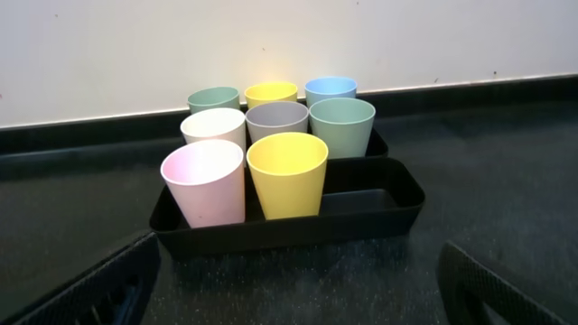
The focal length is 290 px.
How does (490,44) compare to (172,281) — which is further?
(490,44)

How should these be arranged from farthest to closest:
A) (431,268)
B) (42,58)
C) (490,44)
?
(490,44), (42,58), (431,268)

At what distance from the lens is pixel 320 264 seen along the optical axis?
26.9cm

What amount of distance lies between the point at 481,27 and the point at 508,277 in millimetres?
532

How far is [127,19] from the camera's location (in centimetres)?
40.3

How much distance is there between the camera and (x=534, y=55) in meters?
0.496

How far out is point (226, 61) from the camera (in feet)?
1.461

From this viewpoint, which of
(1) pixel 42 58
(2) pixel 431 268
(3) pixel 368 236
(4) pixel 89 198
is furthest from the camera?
(1) pixel 42 58

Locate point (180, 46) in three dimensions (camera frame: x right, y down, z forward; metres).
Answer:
(-0.150, -0.171, 0.427)

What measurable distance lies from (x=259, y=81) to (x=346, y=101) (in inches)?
6.23

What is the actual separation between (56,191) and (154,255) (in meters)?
0.394

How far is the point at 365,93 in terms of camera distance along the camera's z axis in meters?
0.491

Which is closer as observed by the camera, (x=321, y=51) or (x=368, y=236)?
(x=368, y=236)

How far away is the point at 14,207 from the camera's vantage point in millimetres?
370

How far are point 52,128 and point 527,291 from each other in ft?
1.896

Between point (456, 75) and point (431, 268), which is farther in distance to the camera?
point (456, 75)

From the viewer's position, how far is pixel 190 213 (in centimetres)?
26.2

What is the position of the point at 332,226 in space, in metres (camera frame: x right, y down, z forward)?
(0.047, 0.058, 0.272)

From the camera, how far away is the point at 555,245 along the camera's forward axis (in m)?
0.270

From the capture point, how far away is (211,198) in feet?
0.812

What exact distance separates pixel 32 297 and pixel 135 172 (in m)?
0.387

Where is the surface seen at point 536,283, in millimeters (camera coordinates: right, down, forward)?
(210, 99, 239)

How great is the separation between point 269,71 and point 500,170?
1.138 feet
